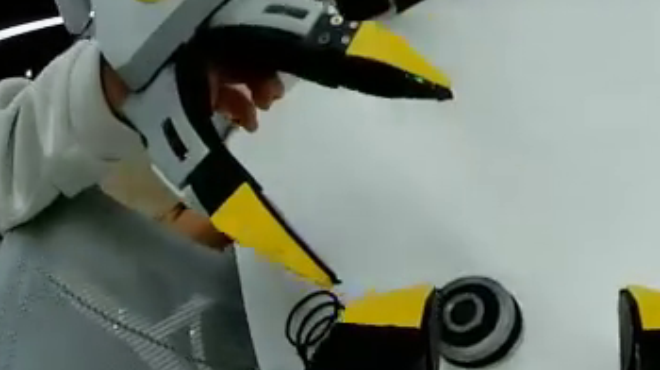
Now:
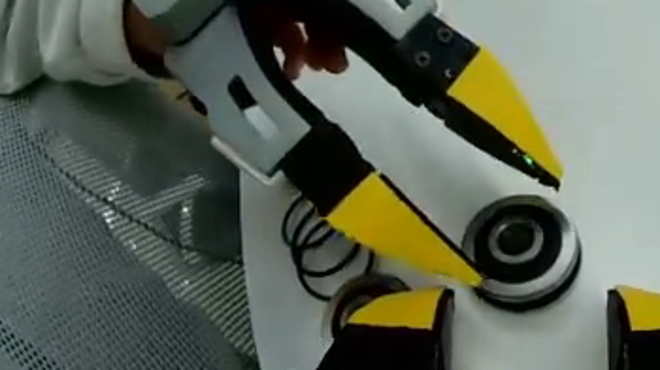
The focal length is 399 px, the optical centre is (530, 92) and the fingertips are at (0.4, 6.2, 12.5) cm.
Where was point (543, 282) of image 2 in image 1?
[488, 343]
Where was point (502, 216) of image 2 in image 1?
[452, 295]
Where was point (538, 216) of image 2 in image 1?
[480, 291]
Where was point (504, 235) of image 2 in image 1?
[454, 310]
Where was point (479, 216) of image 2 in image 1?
[435, 296]
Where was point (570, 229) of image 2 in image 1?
[507, 299]
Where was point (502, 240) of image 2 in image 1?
[453, 314]
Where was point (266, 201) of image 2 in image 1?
[266, 300]
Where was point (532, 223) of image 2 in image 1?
[475, 298]
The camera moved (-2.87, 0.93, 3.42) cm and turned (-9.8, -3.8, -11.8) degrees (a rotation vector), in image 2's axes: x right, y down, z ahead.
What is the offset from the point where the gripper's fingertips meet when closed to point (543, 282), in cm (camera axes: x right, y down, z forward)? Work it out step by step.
In image 1: (488, 343)
Lens distortion: too large to triangulate
Depth: about 11.9 cm
Right of the camera: about 0.4 cm
Down from the camera: about 6.1 cm
Offset = (right, down, depth) - fingertips = (0.4, 6.1, 11.9) - (0.4, 6.2, 12.5) = (0.0, -0.1, -0.6) cm
Between the fingers? yes
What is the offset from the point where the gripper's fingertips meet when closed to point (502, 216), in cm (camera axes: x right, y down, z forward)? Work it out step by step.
In image 1: (452, 295)
Lens distortion: too large to triangulate
Depth: about 13.9 cm
Right of the camera: about -1.0 cm
Down from the camera: about 4.5 cm
Offset = (right, down, depth) - fingertips = (-1.0, 4.5, 13.9) - (0.4, 6.2, 12.5) = (-1.4, -1.7, 1.4) cm
Between the fingers? maybe
